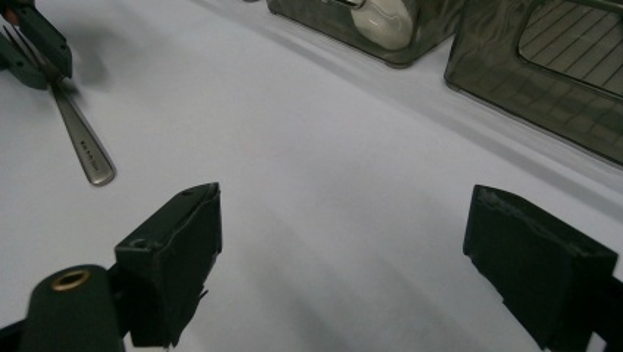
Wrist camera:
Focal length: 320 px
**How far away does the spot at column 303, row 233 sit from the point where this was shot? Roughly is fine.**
The distance between the lens and the spot at column 303, row 233 is 6in.

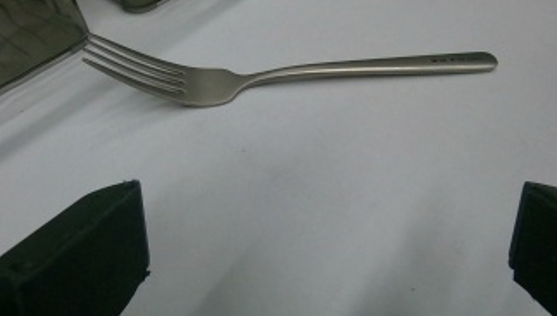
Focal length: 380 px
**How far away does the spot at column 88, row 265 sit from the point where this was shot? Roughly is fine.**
The distance between the lens and the spot at column 88, row 265 is 3in.

